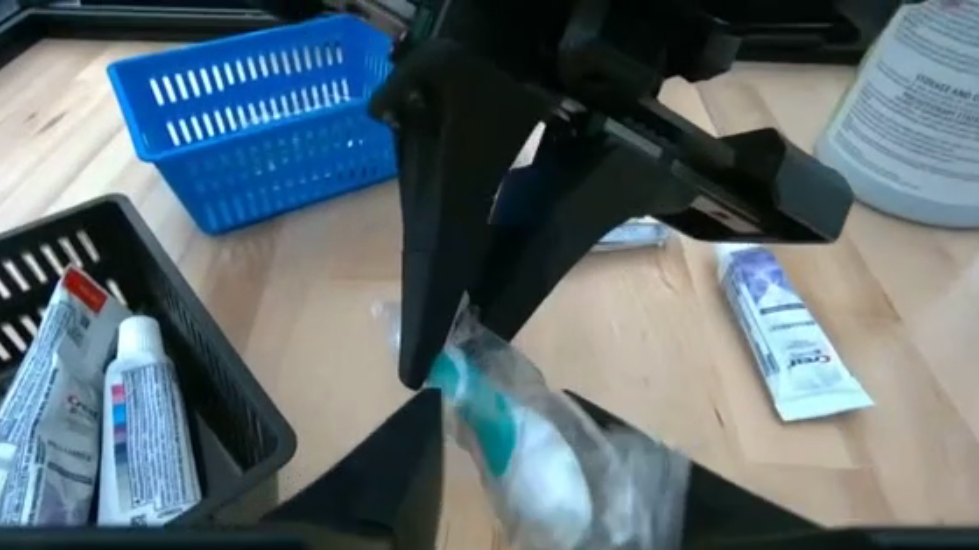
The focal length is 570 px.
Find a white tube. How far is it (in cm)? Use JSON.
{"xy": [817, 391], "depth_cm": 22.2}
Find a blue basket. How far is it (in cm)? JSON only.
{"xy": [260, 139], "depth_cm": 26.7}
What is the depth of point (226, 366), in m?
0.176
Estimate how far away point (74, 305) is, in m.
0.224
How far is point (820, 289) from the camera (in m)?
0.271
